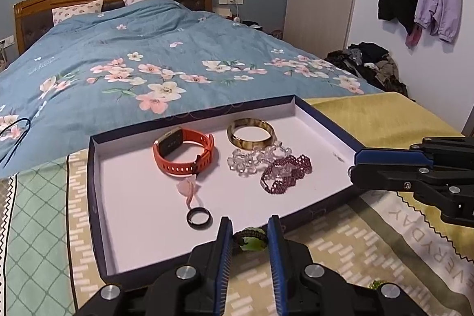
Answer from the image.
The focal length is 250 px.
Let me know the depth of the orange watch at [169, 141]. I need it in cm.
~27.7 cm
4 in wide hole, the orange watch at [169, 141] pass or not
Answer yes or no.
yes
